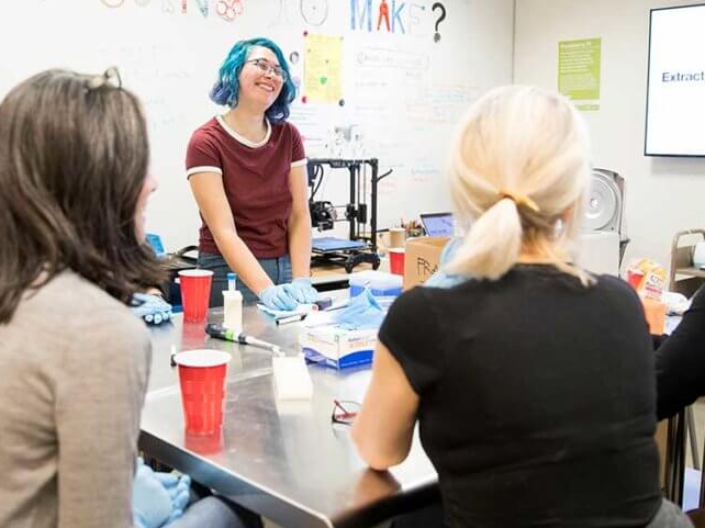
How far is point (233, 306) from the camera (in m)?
2.045
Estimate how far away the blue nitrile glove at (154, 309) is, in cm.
213.5
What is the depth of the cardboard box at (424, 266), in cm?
217.8
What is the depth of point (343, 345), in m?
1.778
